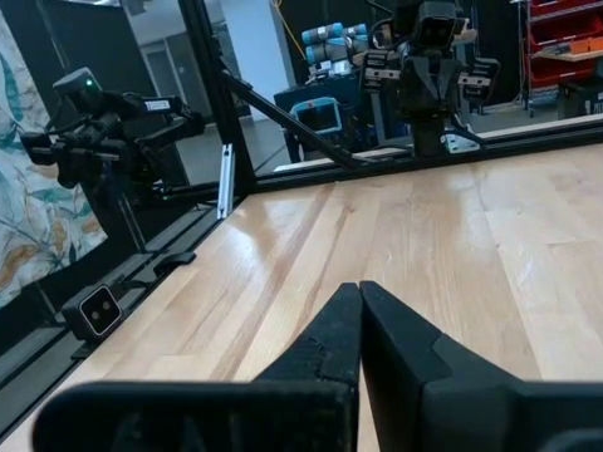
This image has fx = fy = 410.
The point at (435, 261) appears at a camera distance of 0.43 m.
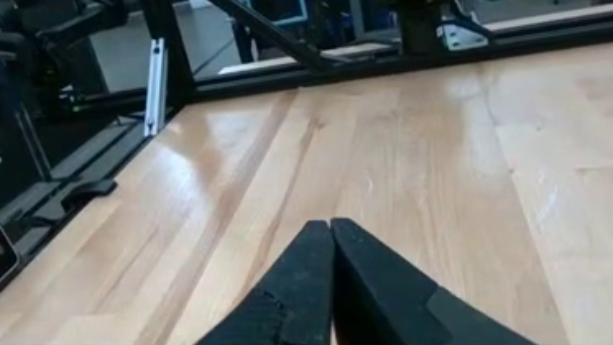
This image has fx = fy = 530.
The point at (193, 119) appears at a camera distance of 0.74 m.
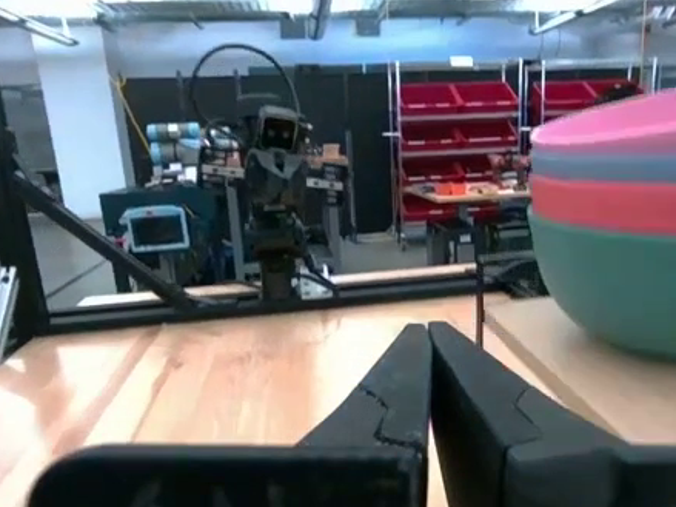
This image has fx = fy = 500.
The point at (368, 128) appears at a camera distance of 4.55 m.
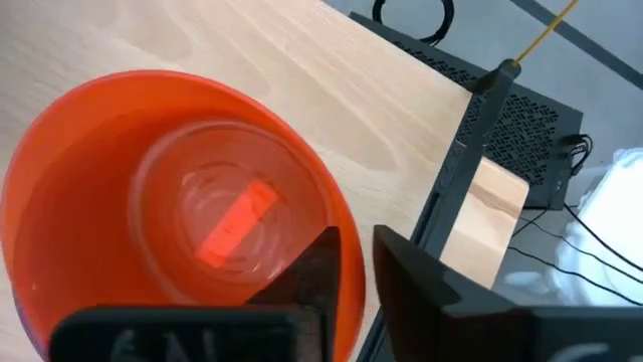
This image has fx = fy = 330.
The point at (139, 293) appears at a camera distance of 0.13 m.
